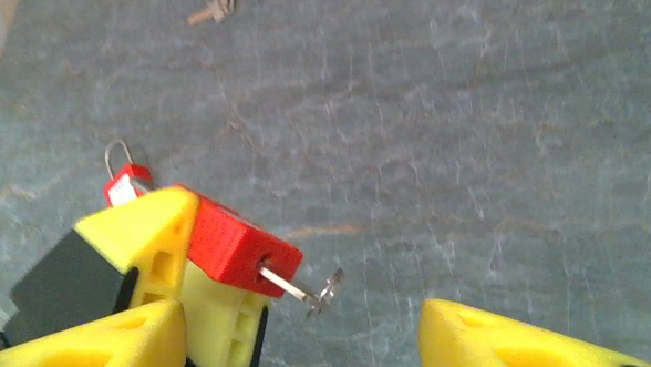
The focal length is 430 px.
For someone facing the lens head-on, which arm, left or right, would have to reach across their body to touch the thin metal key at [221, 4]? Left
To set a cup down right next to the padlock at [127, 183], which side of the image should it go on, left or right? Left
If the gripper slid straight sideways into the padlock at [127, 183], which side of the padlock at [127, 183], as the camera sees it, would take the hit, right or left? Right
